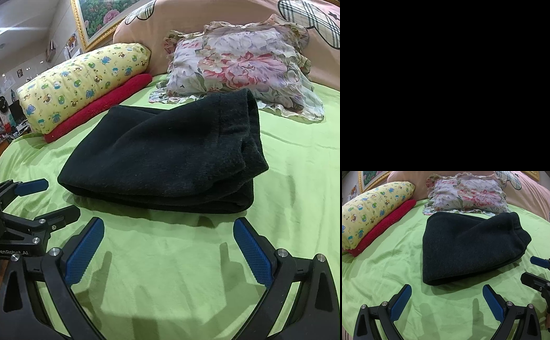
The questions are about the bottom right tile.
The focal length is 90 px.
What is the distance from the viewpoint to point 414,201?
1.473 feet

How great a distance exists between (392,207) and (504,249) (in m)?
0.49

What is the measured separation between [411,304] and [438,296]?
1.89 inches

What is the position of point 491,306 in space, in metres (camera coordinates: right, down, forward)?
(0.052, 0.057, 0.078)

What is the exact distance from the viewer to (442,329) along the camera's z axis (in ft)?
0.30

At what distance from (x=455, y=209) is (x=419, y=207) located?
0.21 meters

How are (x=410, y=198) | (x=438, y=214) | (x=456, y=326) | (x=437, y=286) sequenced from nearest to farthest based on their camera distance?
(x=456, y=326) → (x=437, y=286) → (x=438, y=214) → (x=410, y=198)

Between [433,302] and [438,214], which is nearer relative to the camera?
[433,302]

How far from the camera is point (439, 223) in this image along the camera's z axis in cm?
17.0

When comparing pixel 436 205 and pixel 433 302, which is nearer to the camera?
pixel 433 302

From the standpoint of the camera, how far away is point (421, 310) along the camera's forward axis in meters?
0.11

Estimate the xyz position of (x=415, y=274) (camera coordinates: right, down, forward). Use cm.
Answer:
(-5.9, 3.6, 16.2)

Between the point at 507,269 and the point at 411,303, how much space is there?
203mm

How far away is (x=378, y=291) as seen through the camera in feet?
0.43

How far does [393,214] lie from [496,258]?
0.47m

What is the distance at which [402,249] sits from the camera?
21.3 centimetres

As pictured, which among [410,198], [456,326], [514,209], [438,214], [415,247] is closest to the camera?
[456,326]

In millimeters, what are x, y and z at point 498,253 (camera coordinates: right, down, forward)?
(94, -5, 137)

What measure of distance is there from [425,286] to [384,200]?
0.41m

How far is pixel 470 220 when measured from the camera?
0.598 ft

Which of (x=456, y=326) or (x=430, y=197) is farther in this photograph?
(x=430, y=197)

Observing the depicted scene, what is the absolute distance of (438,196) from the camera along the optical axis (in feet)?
1.21

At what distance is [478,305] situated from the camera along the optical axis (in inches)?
4.53
